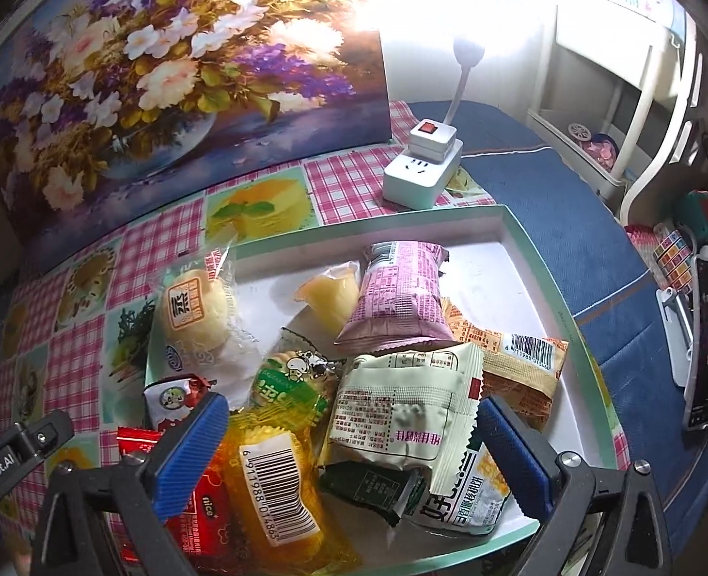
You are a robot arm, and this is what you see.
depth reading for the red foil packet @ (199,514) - 101 mm
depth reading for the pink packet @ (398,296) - 155 mm
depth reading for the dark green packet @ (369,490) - 126 mm
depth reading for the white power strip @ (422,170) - 256 mm
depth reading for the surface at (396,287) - 159 mm
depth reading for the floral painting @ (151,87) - 218 mm
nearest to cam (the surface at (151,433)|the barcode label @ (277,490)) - the barcode label @ (277,490)
